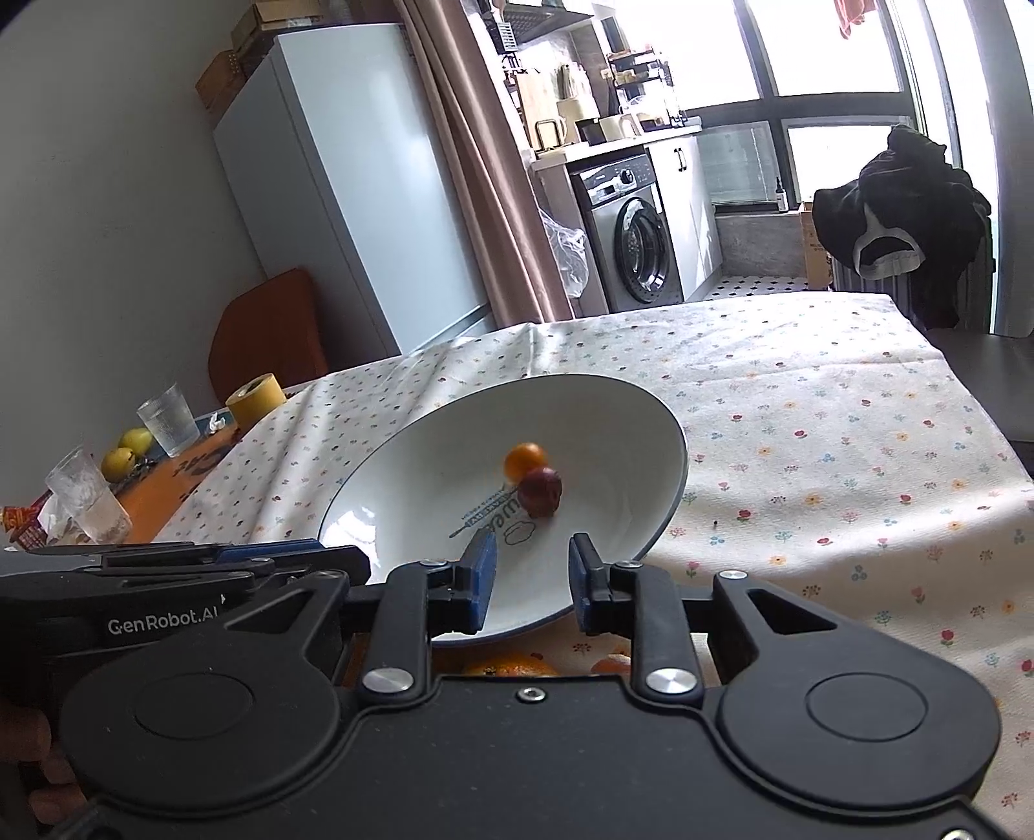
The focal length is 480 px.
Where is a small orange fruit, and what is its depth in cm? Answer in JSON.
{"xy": [508, 663], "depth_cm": 15.7}
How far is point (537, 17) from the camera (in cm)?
151.7
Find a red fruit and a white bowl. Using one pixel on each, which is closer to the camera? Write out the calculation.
Red fruit: at (540, 488), depth ≈ 25.3 cm
White bowl: at (421, 494), depth ≈ 30.2 cm
Compare the depths: 25.3 < 30.2
Answer: red fruit
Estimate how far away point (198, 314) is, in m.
1.128
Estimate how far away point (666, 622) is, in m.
0.073
